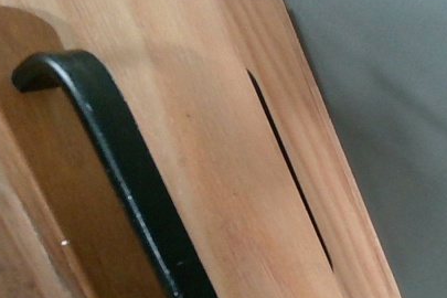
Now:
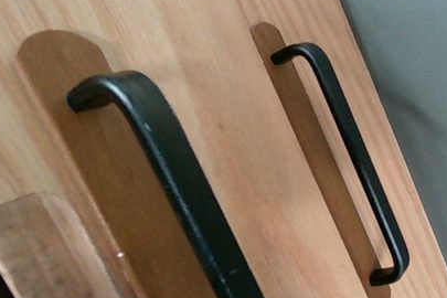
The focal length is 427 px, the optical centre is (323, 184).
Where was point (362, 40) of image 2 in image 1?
[312, 58]
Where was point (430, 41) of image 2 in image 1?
[373, 62]
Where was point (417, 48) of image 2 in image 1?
[361, 68]
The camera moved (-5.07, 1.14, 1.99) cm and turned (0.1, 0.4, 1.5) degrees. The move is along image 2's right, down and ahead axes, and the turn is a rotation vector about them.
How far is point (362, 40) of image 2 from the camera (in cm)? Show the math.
Same point in image 1: (312, 58)
Lens distortion: small
Without the rotation = (312, 58) rotated by (-0.1, -0.4, -1.5) degrees = (306, 59)
Parallax in x = 306 - 362 = -56 px
Pixels from centre = 306 - 323 = -17 px
Depth = (focal length * move right - pixels from centre * move ahead) / parallax = (427 * (-5.07) - (-17) * 1.99) / (-56) = (-2164.89 - (-33.83)) / (-56) = -2131.06 / (-56) = 38.1 cm
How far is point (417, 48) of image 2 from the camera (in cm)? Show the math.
Same point in image 1: (361, 68)
Lens distortion: small
Without the rotation = (361, 68) rotated by (-0.1, -0.4, -1.5) degrees = (355, 68)
Parallax in x = 355 - 417 = -62 px
Pixels from centre = 355 - 323 = 32 px
Depth = (focal length * move right - pixels from centre * move ahead) / parallax = (427 * (-5.07) - 32 * 1.99) / (-62) = (-2164.89 - 63.68) / (-62) = -2228.57 / (-62) = 35.9 cm
